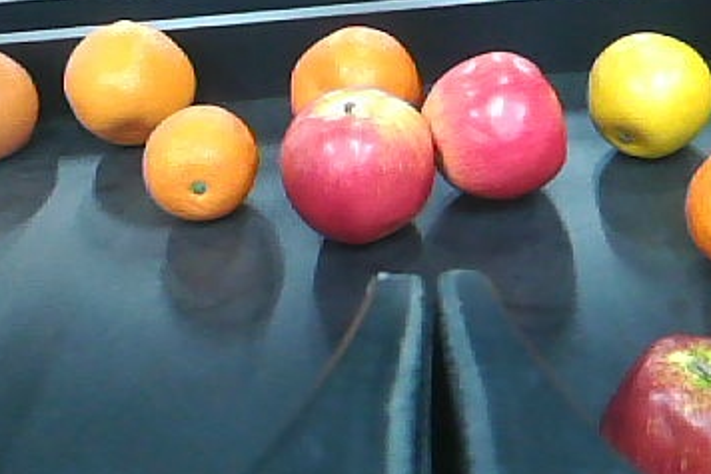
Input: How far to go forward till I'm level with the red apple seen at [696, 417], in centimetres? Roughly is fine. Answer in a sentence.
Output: Measured along the approach axis, the fingertips are short of the red apple seen at [696, 417] by 19 centimetres.
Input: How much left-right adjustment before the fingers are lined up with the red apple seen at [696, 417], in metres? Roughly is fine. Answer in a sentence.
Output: Lining my fingers up with the red apple seen at [696, 417] takes a sideways move of 0.10 metres to the right.
